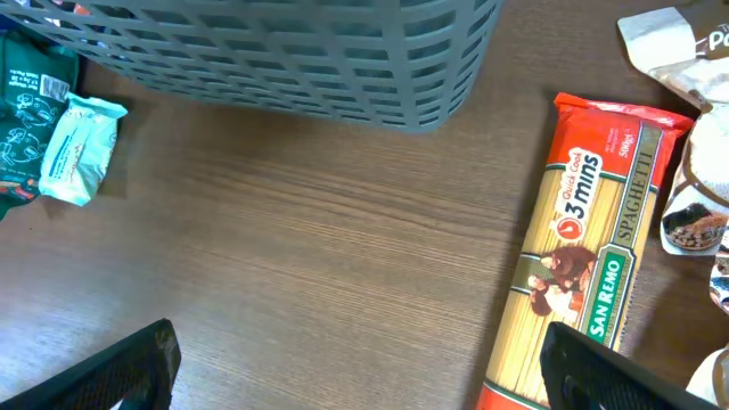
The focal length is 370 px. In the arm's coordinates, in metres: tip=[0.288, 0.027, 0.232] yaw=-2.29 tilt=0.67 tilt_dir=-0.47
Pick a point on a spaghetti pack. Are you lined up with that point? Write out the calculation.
Spaghetti pack: at (578, 263)
Going straight down, the gripper lands at: (414, 302)
Gap right in the image ≈ 0.125 m
Gap up in the image ≈ 0.032 m
Image right, in the arm's axes = (cos(yaw), sin(yaw)) = (cos(-2.29), sin(-2.29)) = (-0.659, -0.752)
Image up, in the arm's axes = (-sin(yaw), cos(yaw)) = (0.752, -0.659)
Move = gap right × image right + gap up × image up = 0.125 × (-0.659, -0.752) + 0.032 × (0.752, -0.659) = (-0.058, -0.115) m
New position = tip + move = (0.288, 0.027) + (-0.058, -0.115) = (0.230, -0.088) m
Distance to move = √((-0.058)² + (-0.115)²) = 0.129 m
Lined up (within 0.02 m)? 0.129 ≥ 0.02, so no
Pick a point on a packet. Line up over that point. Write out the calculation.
Packet: at (82, 142)
Going straight down, the gripper lands at: (414, 302)
Gap right in the image ≈ -0.358 m
Gap up in the image ≈ 0.165 m
Image right, in the arm's axes = (cos(yaw), sin(yaw)) = (cos(-2.29), sin(-2.29)) = (-0.659, -0.752)
Image up, in the arm's axes = (-sin(yaw), cos(yaw)) = (0.752, -0.659)
Move = gap right × image right + gap up × image up = -0.358 × (-0.659, -0.752) + 0.165 × (0.752, -0.659) = (0.360, 0.160) m
New position = tip + move = (0.288, 0.027) + (0.360, 0.160) = (0.648, 0.187) m
Distance to move = √(0.360² + 0.160²) = 0.394 m
Lined up before the move (within 0.02 m)? 0.394 ≥ 0.02, so no
